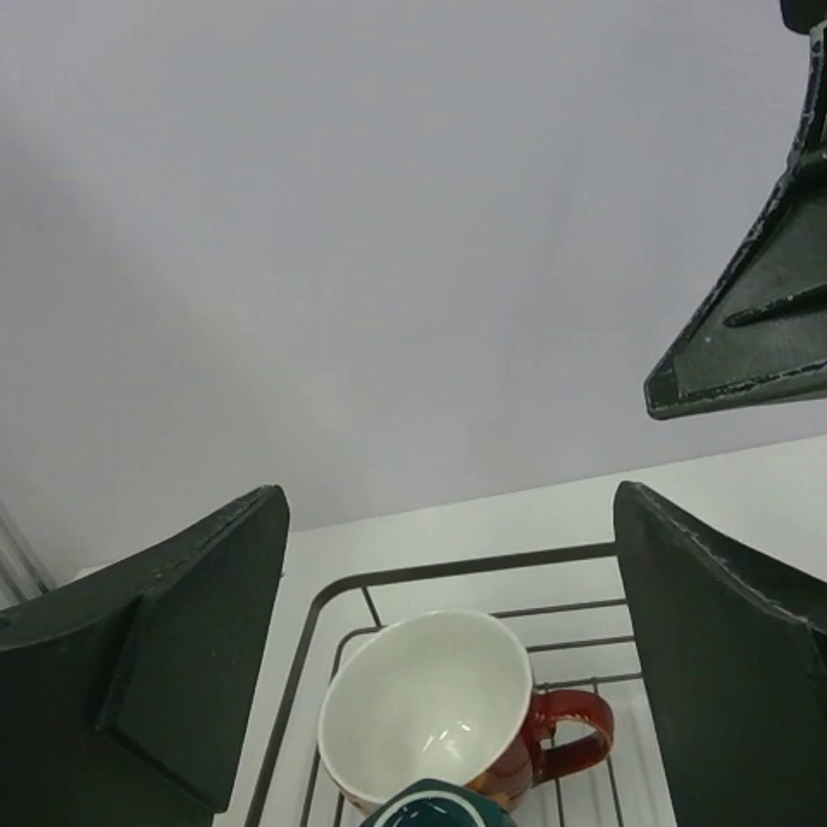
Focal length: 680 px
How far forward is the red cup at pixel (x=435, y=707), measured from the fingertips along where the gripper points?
1.5 inches.

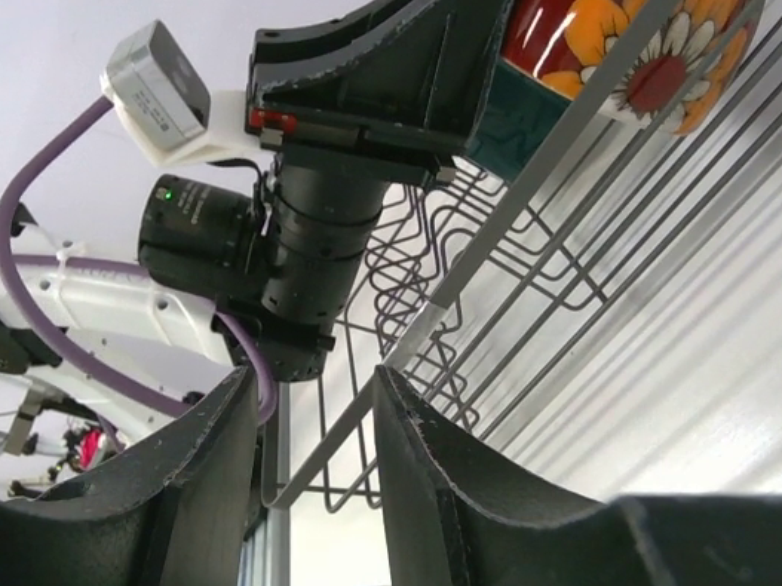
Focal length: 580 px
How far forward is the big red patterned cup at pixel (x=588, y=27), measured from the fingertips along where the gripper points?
5.5 inches.

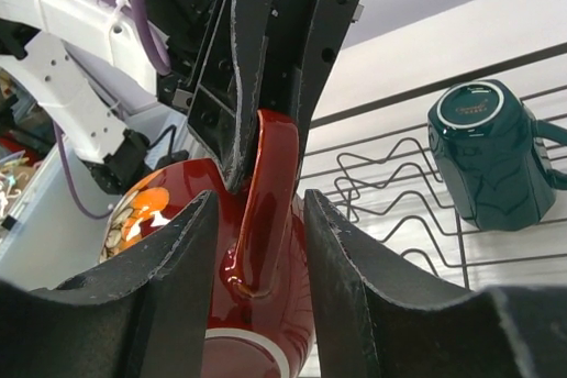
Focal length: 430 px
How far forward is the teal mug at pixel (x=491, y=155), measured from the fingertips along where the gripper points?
4.3 inches.

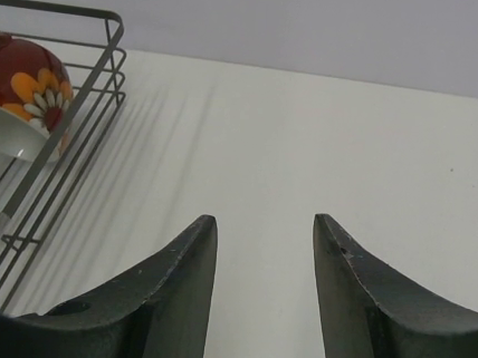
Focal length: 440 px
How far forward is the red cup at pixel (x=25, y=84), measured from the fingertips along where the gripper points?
7.6 inches.

